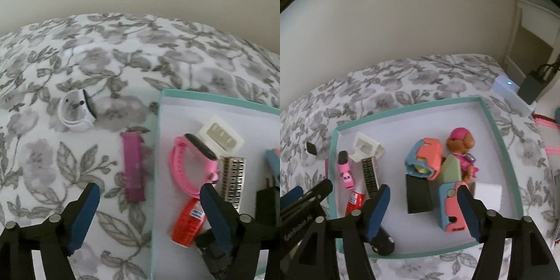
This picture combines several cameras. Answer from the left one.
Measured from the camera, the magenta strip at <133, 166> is 181 millimetres away.
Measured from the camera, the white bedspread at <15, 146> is 196 millimetres away.
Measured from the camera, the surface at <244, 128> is 201 millimetres away.
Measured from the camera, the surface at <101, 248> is 153 millimetres away.
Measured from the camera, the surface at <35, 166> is 186 millimetres away.
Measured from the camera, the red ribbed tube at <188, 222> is 145 millimetres away.
